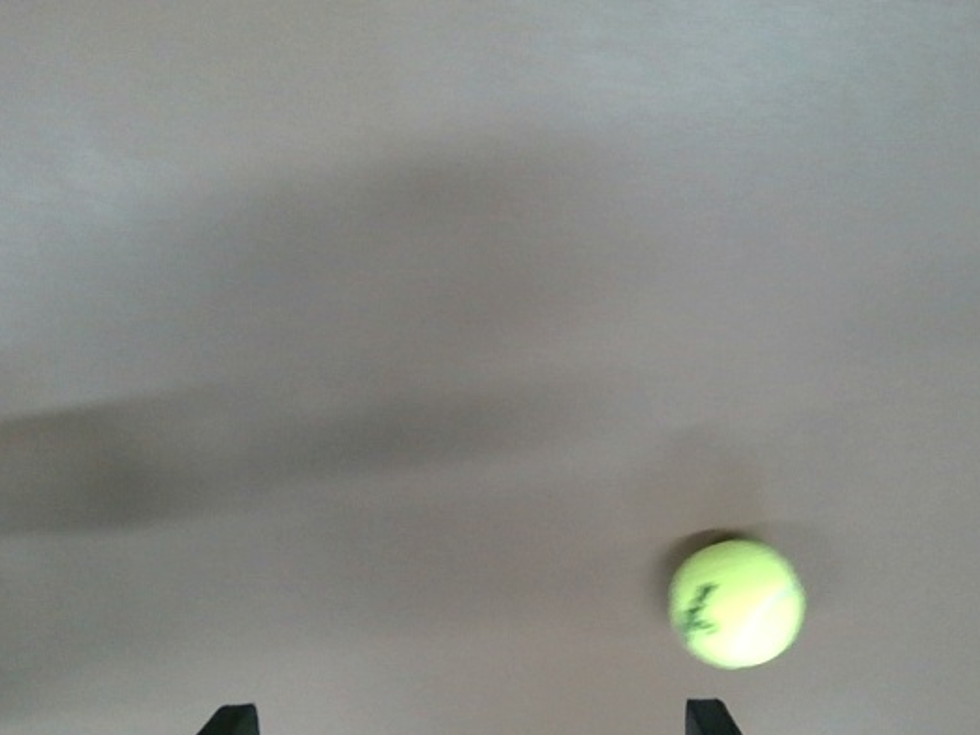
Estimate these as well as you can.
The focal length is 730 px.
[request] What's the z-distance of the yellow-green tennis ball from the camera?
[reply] 14.7in
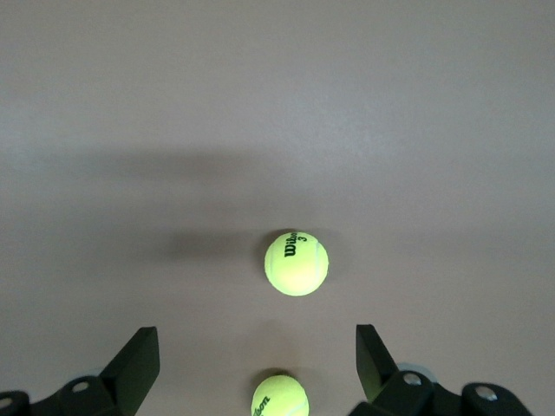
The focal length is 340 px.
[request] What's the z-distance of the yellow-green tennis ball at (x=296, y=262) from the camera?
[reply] 13.1in
